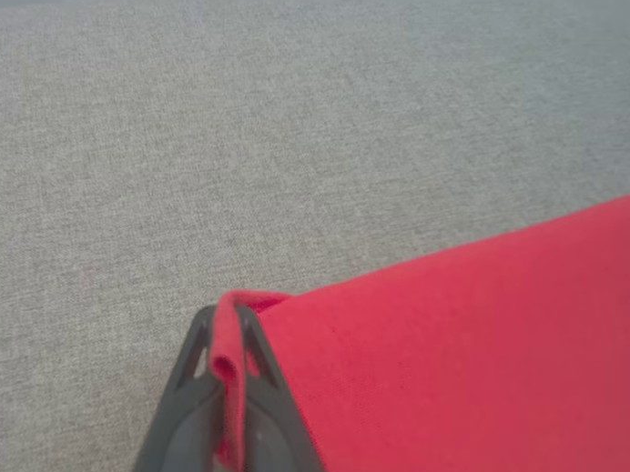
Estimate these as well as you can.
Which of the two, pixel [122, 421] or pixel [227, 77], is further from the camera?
pixel [227, 77]

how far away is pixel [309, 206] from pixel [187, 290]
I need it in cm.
6.0 cm

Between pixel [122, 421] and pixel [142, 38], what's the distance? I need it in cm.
19.5 cm

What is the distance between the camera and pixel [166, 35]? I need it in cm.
23.5 cm

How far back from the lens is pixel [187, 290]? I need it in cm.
15.2 cm

